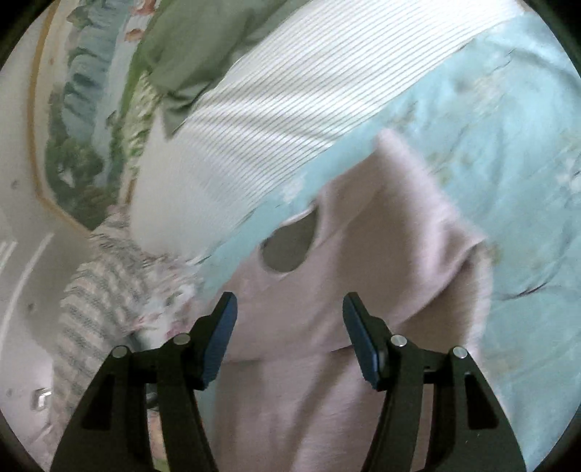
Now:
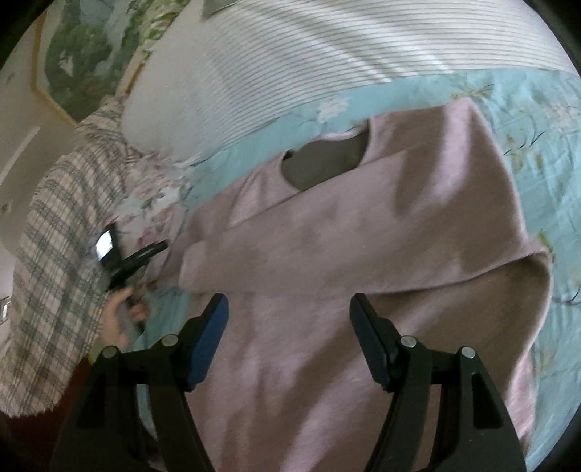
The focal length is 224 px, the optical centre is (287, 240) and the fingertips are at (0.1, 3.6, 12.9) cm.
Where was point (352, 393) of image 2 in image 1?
[334, 422]
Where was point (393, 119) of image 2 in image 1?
[336, 186]
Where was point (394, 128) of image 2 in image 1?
[338, 194]
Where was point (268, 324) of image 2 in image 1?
[273, 382]
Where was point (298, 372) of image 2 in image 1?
[297, 414]
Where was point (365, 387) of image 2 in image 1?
[345, 416]
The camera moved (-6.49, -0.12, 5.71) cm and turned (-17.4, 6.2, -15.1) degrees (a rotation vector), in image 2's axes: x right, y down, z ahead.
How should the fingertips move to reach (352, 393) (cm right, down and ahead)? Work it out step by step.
Same point in image 1: (334, 422)
Lens distortion: too large to triangulate
Depth ~ 13.9 cm
Right of the camera ~ 5.0 cm
Down from the camera ~ 11.9 cm
Offset = (right, down, depth) - fingertips = (5.0, 11.9, 13.9) - (0.1, 3.6, 12.9) = (4.9, 8.3, 1.0) cm
If I closed now, would that point be between the fingertips? no
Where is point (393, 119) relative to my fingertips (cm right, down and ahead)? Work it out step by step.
Same point in image 1: (336, 186)
Lens distortion: too large to triangulate
Depth ~ 23.7 cm
Right of the camera ~ 13.8 cm
Down from the camera ~ -15.7 cm
Offset = (right, down, depth) - fingertips = (13.8, -15.7, 23.7) - (0.1, 3.6, 12.9) = (13.7, -19.3, 10.8) cm
If I closed now, would that point be between the fingertips? no
